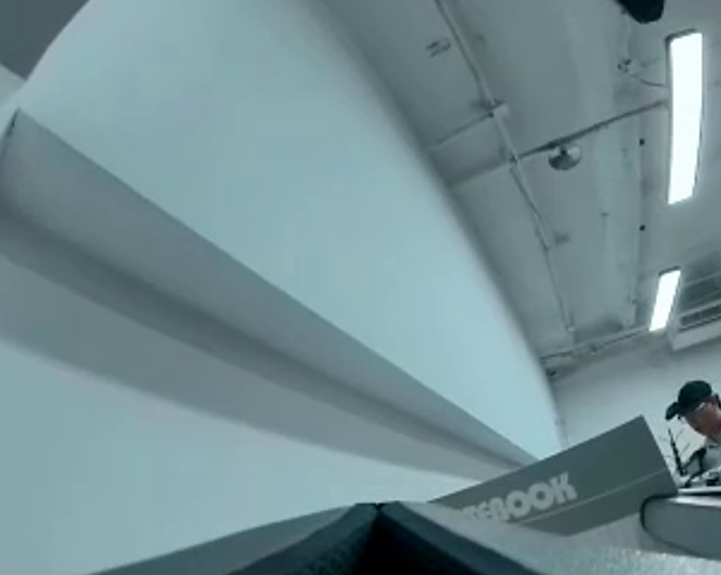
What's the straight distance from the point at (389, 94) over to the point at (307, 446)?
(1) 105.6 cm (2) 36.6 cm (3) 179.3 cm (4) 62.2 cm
(3) 179.3 cm
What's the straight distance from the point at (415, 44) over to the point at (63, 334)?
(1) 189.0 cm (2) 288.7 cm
(1) 189.0 cm
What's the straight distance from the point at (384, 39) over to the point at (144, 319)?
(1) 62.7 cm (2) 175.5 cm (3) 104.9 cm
(2) 175.5 cm
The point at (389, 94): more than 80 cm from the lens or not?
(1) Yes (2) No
(1) Yes
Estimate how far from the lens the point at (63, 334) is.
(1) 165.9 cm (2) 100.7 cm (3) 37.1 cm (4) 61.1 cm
(3) 37.1 cm
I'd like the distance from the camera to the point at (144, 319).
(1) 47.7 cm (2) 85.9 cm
(1) 47.7 cm
